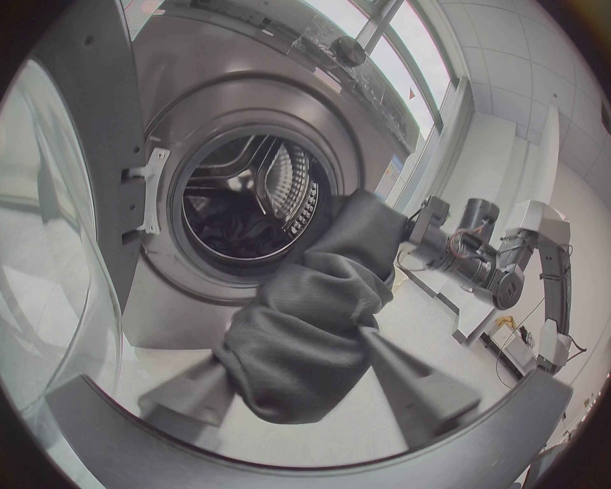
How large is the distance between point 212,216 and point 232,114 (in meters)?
0.368

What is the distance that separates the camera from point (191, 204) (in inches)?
17.77

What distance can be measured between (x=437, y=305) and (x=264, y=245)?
7.616 feet

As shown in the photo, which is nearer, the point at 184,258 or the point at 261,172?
the point at 184,258

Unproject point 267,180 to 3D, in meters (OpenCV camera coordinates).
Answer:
(-0.128, -0.211, 0.518)

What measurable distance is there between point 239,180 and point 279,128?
31.3 centimetres

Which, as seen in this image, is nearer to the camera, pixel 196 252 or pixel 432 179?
pixel 196 252

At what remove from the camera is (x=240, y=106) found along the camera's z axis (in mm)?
175

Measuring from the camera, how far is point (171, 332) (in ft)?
1.024

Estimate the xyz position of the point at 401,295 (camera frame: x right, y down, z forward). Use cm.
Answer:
(101.0, 54.4, 154.3)

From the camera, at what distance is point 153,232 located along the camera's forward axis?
0.667 feet

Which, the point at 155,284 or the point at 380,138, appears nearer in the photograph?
the point at 155,284

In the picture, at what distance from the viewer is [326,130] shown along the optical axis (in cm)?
24.9

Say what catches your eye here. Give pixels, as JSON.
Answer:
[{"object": "cloth", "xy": [305, 338]}]

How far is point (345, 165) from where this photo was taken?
304mm

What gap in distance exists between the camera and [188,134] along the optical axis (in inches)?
6.51

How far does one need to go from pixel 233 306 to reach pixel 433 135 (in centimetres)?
254.3

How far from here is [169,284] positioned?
25.5cm
